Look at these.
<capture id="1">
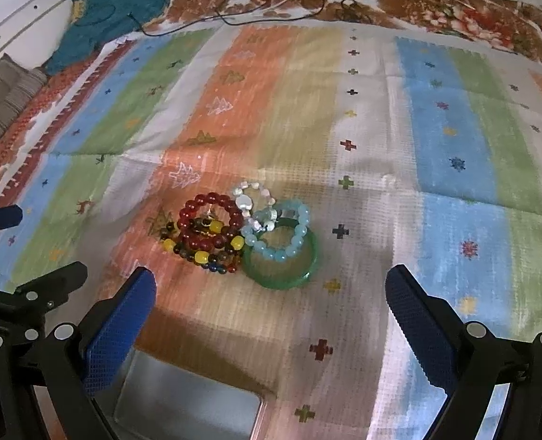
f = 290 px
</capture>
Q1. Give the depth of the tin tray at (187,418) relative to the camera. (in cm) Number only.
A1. 20.5

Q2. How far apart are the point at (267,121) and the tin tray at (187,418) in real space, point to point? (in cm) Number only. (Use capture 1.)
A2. 35.4

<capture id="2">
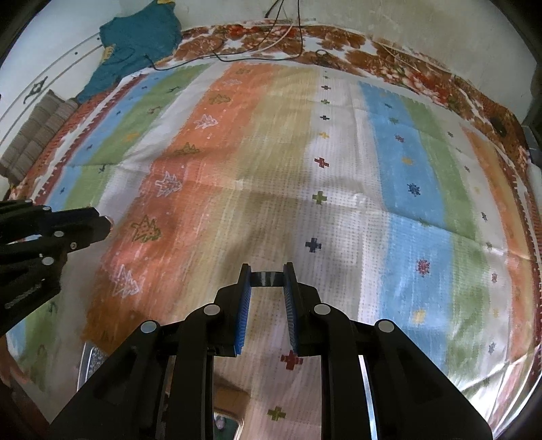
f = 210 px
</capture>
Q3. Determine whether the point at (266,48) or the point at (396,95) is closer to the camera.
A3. point at (396,95)

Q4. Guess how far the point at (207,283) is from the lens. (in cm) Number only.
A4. 19.1

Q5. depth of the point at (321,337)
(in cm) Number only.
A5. 6.7

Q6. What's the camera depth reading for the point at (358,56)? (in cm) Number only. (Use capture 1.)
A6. 42.5

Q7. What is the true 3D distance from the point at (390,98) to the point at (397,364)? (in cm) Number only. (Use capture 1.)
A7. 34.2

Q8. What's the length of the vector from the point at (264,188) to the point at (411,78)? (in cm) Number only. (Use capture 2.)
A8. 64.1

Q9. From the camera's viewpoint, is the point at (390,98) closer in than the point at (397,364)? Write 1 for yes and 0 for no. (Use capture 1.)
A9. 0

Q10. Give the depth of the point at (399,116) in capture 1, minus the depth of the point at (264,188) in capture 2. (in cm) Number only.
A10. 10.8

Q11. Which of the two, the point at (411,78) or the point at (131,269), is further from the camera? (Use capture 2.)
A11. point at (411,78)

